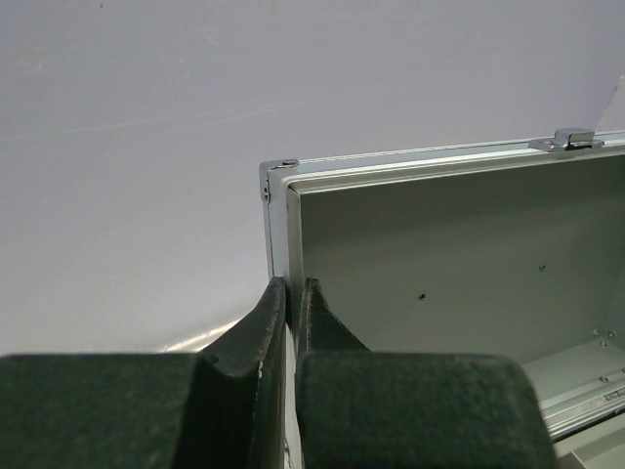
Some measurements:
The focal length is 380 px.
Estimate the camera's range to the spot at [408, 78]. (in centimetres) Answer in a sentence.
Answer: The distance from the camera to the spot at [408, 78] comes out to 39.1cm.
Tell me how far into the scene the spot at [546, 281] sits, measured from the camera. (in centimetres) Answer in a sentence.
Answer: The distance from the camera to the spot at [546, 281] comes out to 23.6cm.
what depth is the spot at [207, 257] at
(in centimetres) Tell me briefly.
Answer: The spot at [207, 257] appears at a camera distance of 36.9cm.
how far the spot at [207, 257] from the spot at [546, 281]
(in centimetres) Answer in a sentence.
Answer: The 3D distance between the spot at [207, 257] and the spot at [546, 281] comes to 28.1cm.
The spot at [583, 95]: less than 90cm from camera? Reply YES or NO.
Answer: YES
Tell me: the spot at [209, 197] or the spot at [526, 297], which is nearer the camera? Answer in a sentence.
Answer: In the comparison between the spot at [209, 197] and the spot at [526, 297], the closer to the camera is the spot at [526, 297].
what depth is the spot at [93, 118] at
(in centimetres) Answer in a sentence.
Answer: The distance between the lens and the spot at [93, 118] is 25.3cm.
